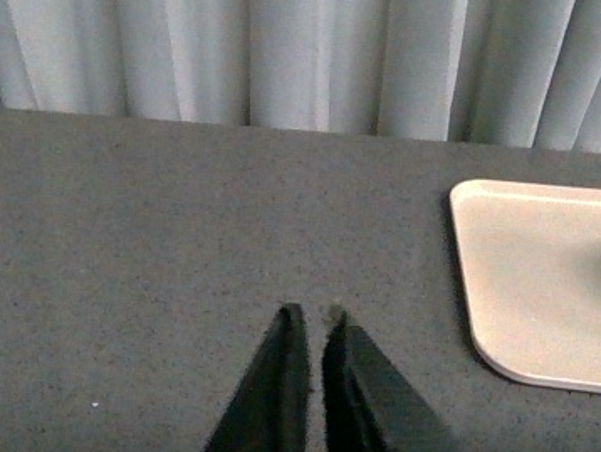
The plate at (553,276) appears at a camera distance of 508 millimetres.
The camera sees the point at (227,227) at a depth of 535 millimetres.
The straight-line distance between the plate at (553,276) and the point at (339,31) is 294 millimetres.
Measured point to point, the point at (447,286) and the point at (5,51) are 473 millimetres apart.
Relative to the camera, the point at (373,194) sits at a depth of 593 millimetres.
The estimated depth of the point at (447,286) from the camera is 492 millimetres.
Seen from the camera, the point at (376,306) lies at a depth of 469 millimetres.
